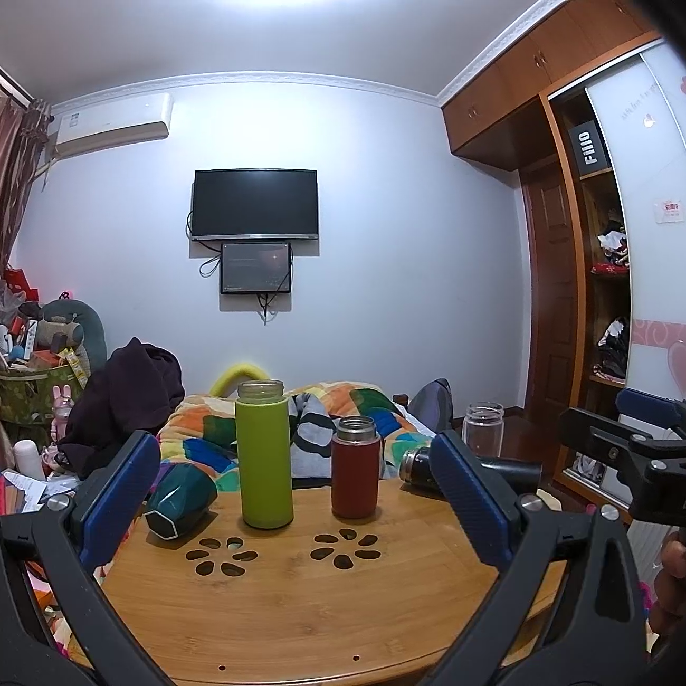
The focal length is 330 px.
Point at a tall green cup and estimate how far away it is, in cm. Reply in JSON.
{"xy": [261, 413], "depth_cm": 34.3}
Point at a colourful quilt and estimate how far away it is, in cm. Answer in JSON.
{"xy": [200, 434], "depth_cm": 85.5}
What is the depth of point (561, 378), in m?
1.753
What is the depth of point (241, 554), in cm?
29.4
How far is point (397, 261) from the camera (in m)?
1.955
